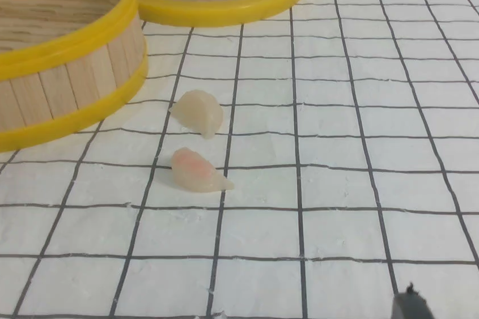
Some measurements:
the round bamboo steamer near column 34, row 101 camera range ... 0.340 m
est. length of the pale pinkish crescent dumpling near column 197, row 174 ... 0.037 m
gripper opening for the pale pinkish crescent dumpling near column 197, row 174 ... 0.022 m
